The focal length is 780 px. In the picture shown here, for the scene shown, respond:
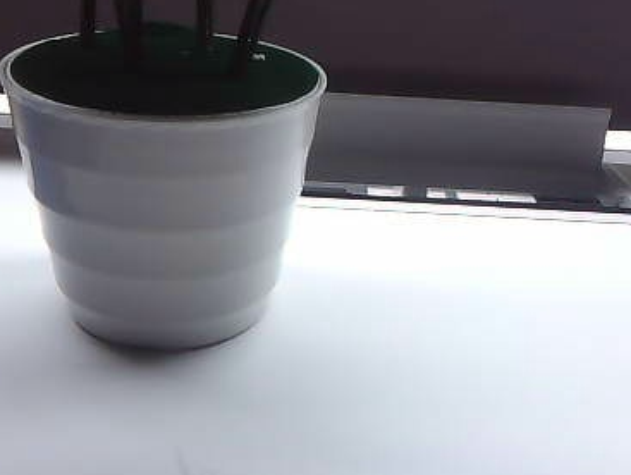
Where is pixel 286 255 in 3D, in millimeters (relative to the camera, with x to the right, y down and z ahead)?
(-19, 12, 504)

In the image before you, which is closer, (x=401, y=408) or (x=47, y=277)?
(x=401, y=408)

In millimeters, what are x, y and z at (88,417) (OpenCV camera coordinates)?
(-103, 81, 357)

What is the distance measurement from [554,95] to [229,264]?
41.6 cm

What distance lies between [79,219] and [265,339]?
0.392ft

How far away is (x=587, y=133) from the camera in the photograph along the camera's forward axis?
656 mm

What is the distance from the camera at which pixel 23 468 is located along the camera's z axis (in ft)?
1.08

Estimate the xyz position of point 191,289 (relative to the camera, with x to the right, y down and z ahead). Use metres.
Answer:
(-0.060, 0.026, 0.381)

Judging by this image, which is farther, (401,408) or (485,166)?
(485,166)

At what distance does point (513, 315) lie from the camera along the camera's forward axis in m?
0.46

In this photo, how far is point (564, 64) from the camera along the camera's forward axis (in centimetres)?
67.0

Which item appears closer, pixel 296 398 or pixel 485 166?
pixel 296 398

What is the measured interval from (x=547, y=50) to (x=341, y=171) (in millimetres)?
211

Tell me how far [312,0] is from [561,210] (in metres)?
0.26

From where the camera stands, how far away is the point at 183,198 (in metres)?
0.35

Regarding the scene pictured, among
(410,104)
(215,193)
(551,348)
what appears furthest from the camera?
(410,104)

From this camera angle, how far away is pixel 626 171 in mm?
677

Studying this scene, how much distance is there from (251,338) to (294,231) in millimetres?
131

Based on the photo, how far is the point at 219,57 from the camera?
41.6 centimetres

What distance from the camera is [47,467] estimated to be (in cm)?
33.0

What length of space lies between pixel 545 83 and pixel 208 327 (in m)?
0.42

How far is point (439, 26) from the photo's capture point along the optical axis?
0.65 meters

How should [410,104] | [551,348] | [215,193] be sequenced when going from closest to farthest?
[215,193]
[551,348]
[410,104]
